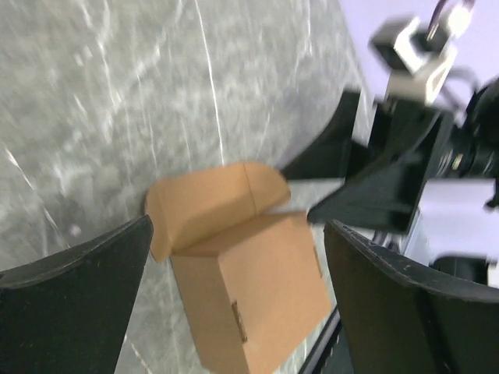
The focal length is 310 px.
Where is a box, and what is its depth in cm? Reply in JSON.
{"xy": [245, 262], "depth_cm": 22.0}
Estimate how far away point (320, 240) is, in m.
0.405
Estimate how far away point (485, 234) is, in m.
0.653
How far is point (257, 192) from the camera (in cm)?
32.4
